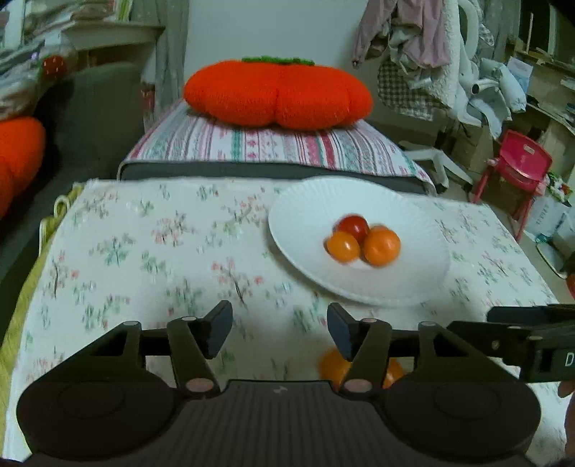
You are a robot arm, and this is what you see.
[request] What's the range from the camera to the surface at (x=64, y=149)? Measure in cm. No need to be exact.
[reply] 36 cm
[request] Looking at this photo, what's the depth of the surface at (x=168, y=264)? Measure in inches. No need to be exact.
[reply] 10 in
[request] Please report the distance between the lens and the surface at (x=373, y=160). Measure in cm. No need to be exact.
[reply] 43 cm
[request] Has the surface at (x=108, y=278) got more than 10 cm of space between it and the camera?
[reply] Yes
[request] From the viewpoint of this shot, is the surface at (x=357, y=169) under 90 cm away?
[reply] Yes
